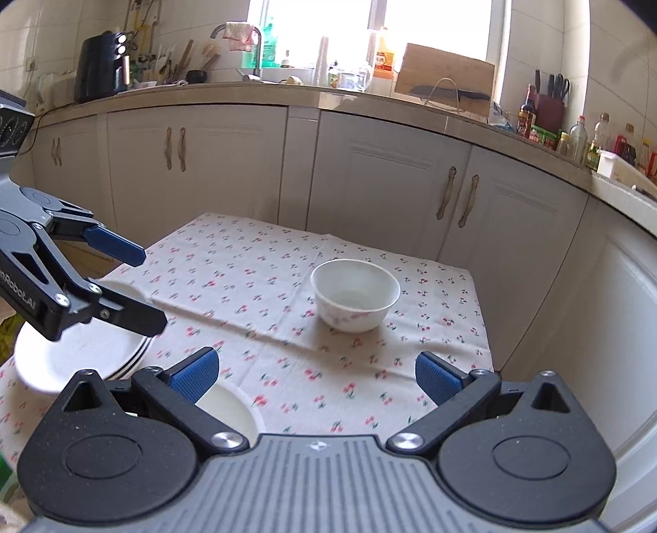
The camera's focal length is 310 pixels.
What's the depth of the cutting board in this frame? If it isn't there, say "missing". 860 mm
